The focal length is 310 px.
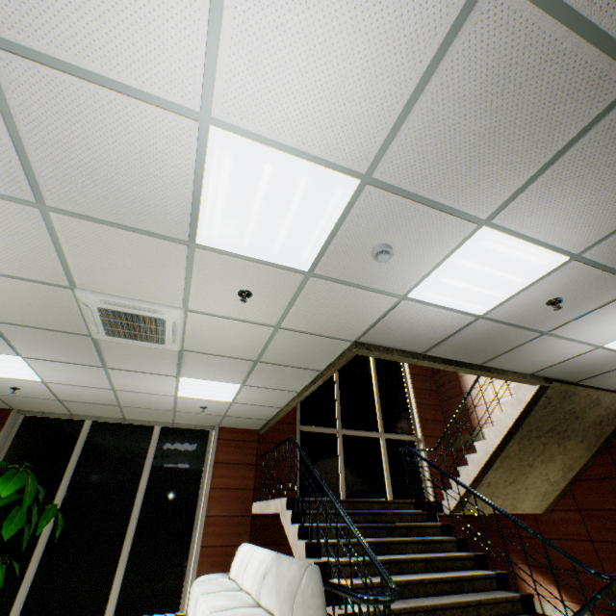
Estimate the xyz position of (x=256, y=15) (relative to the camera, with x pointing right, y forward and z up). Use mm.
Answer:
(-223, 1335, 1266)

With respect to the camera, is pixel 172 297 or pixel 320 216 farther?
pixel 172 297

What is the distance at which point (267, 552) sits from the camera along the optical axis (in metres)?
4.26

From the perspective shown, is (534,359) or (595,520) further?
(595,520)

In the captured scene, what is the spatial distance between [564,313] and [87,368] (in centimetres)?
614

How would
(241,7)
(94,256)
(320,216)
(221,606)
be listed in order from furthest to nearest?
(221,606) > (94,256) > (320,216) > (241,7)

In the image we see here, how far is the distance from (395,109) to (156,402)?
20.0 ft

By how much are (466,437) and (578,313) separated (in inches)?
276

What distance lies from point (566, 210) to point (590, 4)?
1.24 metres

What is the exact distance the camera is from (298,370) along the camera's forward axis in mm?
4559

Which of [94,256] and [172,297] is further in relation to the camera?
[172,297]

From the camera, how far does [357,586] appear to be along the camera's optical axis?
3453 mm

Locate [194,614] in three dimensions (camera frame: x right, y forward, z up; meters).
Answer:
(-1.56, 4.25, -4.23)

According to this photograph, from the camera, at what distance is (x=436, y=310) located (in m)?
3.25

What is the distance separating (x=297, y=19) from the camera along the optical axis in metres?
1.35

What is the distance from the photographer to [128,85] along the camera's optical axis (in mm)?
1549

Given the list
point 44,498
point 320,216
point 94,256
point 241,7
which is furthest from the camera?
point 44,498

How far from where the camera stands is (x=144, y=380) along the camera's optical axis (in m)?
4.90

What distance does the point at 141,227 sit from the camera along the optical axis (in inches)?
91.0

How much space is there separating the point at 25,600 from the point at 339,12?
28.3ft

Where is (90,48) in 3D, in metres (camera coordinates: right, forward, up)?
(-1.01, 1.43, 1.20)

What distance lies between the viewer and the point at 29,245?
2465 mm

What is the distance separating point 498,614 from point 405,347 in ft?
10.6
